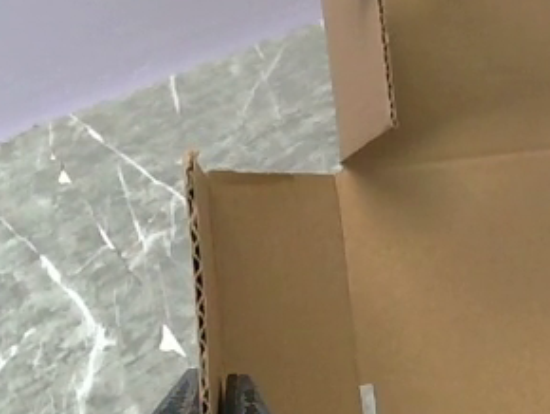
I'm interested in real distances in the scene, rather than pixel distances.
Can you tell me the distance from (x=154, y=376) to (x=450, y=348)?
0.666 ft

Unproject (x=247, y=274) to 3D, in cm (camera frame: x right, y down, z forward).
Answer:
(-0.7, 1.7, 18.1)

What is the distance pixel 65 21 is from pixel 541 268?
0.477m

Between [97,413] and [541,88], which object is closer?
[541,88]

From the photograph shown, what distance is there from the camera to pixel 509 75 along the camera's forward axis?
223mm

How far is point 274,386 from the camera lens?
7.21 inches

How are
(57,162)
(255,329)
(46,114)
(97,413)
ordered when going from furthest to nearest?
(46,114), (57,162), (97,413), (255,329)

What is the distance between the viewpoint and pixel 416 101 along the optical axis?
21.9 cm

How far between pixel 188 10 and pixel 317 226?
48.2 centimetres

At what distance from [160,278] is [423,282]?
250 mm

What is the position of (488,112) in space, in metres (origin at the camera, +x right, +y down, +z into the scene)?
(0.062, -0.027, 0.222)

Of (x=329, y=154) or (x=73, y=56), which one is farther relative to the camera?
(x=73, y=56)

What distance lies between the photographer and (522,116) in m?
0.223

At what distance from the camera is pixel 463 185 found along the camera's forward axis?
0.220m

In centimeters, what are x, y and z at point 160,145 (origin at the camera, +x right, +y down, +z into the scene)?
(-8.5, -4.4, 55.8)

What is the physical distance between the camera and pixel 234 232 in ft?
0.590

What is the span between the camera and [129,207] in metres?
0.500

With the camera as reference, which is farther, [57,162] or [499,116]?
[57,162]

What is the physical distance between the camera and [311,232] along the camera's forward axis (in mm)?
203

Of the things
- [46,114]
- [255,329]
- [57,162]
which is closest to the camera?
[255,329]

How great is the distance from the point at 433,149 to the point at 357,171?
23 millimetres

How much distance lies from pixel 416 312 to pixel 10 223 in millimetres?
364

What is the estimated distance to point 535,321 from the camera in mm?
219
